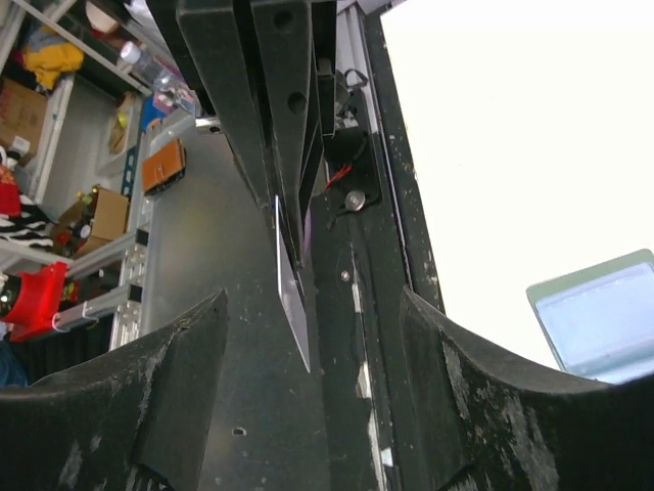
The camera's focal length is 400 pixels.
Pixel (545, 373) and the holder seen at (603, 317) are 330 mm apart.
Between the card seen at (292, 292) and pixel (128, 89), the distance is 2859 mm.
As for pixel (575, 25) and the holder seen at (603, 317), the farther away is pixel (575, 25).
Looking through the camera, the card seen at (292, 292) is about 192 mm away.
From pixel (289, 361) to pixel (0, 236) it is 1764 mm.
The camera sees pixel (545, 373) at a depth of 73 mm.
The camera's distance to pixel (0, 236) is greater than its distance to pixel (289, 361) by 1150 mm.
